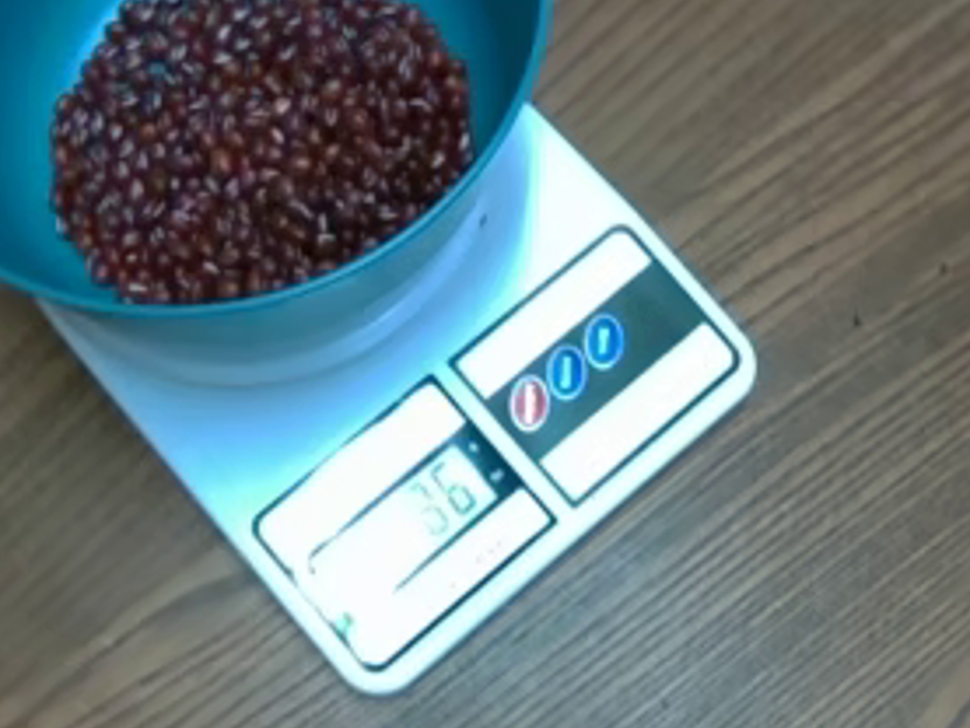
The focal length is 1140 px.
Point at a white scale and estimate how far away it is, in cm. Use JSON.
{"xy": [400, 460], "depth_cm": 32.5}
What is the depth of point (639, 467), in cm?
33.0
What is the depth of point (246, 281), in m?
0.307
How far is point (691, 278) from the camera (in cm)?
33.8
